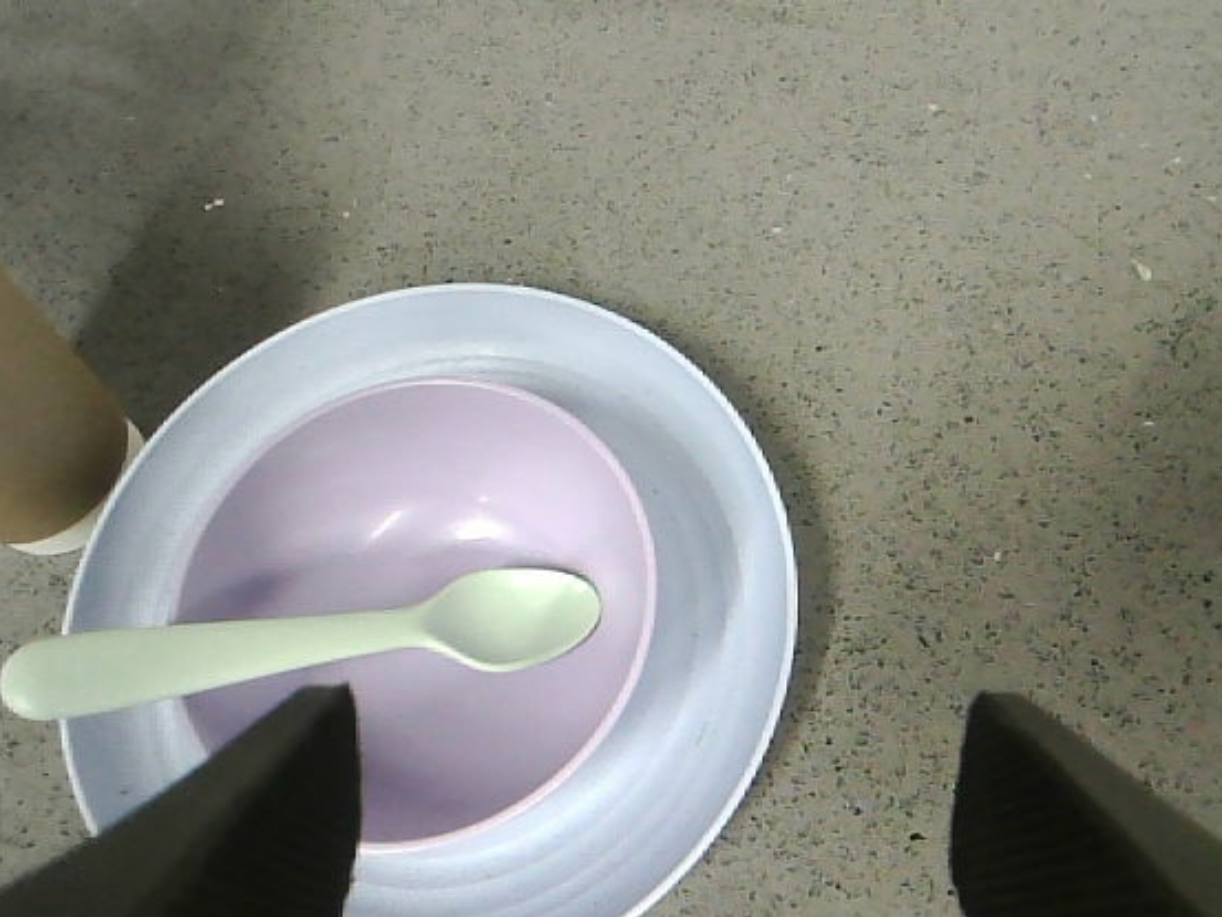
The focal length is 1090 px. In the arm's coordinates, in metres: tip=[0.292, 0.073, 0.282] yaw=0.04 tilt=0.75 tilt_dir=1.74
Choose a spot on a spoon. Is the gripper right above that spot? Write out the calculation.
Spoon: at (513, 617)
Going straight down, the gripper lands at: (742, 861)
Offset right in the image ≈ -0.068 m
Offset up in the image ≈ 0.070 m
Image right, in the arm's axes = (cos(yaw), sin(yaw)) = (cos(0.04), sin(0.04)) = (0.999, 0.040)
Image up, in the arm's axes = (-sin(yaw), cos(yaw)) = (-0.040, 0.999)
Move = offset right × image right + offset up × image up = -0.068 × (0.999, 0.040) + 0.070 × (-0.040, 0.999) = (-0.071, 0.067) m
Target = tip + move = (0.292, 0.073) + (-0.071, 0.067) = (0.221, 0.140) m
Length of the move = √((-0.071)² + 0.067²) = 0.098 m
Lined up (within 0.02 m)? 0.098 ≥ 0.02, so no
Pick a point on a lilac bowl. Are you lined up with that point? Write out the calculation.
Lilac bowl: at (418, 485)
Going straight down, the gripper lands at: (742, 861)
Offset right in the image ≈ -0.102 m
Offset up in the image ≈ 0.114 m
Image right, in the arm's axes = (cos(yaw), sin(yaw)) = (cos(0.04), sin(0.04)) = (0.999, 0.040)
Image up, in the arm's axes = (-sin(yaw), cos(yaw)) = (-0.040, 0.999)
Move = offset right × image right + offset up × image up = -0.102 × (0.999, 0.040) + 0.114 × (-0.040, 0.999) = (-0.106, 0.110) m
Target = tip + move = (0.292, 0.073) + (-0.106, 0.110) = (0.186, 0.183) m
Length of the move = √((-0.106)² + 0.110²) = 0.153 m
Lined up (within 0.02 m)? 0.153 ≥ 0.02, so no
